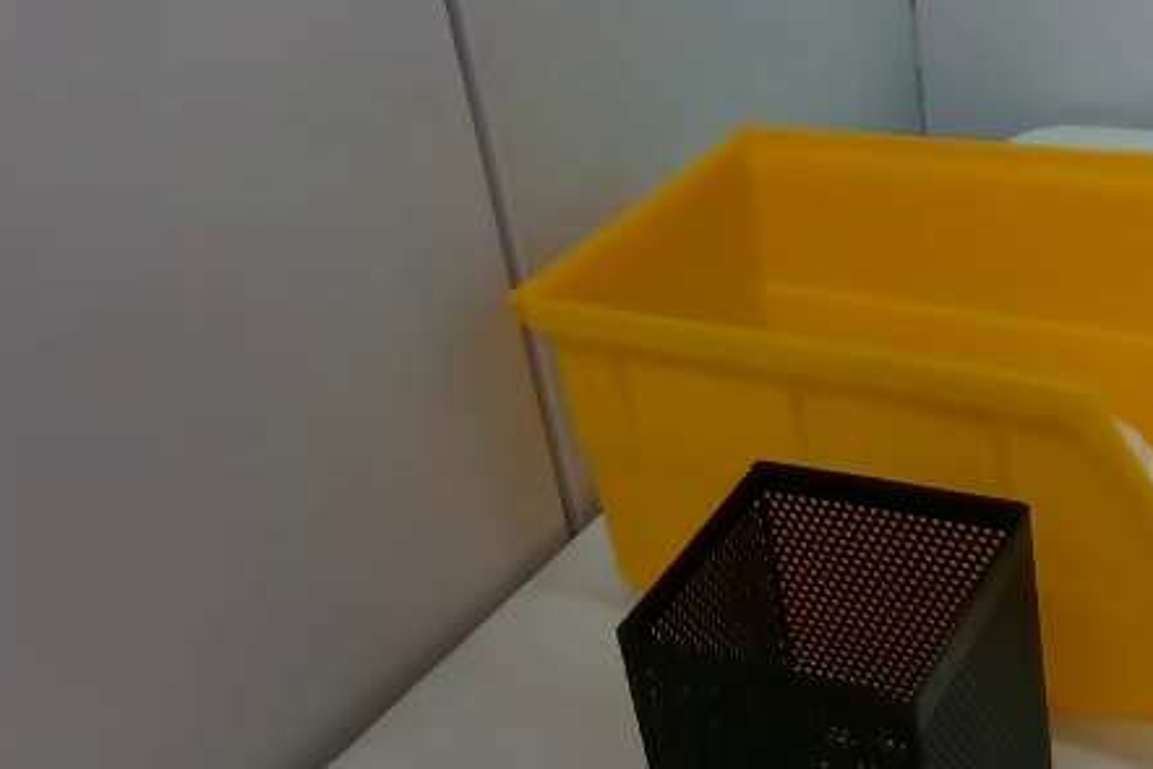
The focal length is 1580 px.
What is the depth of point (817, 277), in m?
0.580
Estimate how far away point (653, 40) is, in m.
0.603
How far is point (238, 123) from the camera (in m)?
0.431
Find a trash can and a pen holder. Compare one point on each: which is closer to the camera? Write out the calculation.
Trash can: pixel (945, 405), depth: about 41.3 cm
Pen holder: pixel (856, 746), depth: about 32.6 cm
Comparison: 32.6 < 41.3
Closer: pen holder
